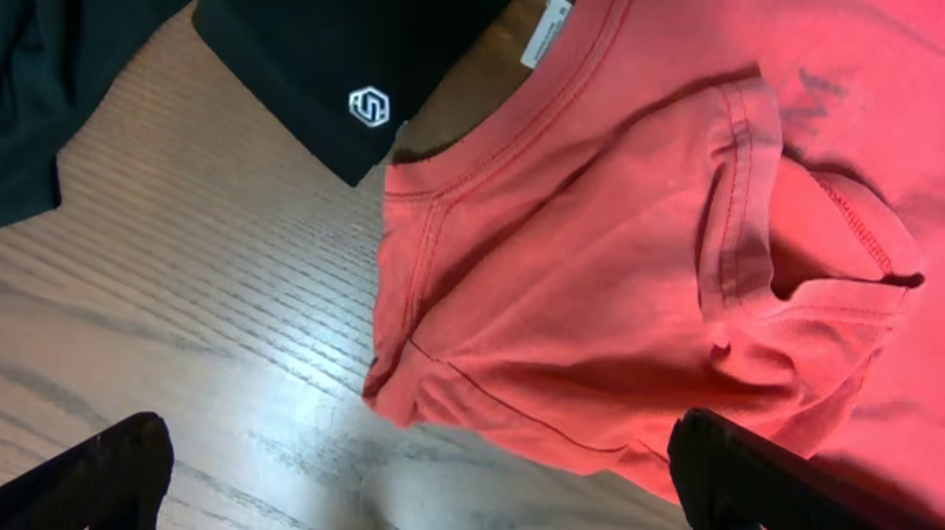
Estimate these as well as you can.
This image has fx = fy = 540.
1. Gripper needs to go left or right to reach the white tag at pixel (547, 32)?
Right.
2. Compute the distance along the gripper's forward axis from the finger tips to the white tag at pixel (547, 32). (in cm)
18.8 cm.
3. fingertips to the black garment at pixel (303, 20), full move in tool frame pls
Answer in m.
0.050 m left, 0.060 m up and 0.176 m forward.
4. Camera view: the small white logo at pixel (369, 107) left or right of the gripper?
Left.
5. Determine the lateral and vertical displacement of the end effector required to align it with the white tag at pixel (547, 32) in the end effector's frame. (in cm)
5.6 cm right and 5.5 cm up.
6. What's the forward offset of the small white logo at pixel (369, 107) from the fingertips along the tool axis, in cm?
16.8 cm.
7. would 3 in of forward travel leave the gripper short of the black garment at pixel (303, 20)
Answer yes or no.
Yes.
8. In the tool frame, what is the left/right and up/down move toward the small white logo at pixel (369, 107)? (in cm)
2.3 cm left and 2.5 cm up.
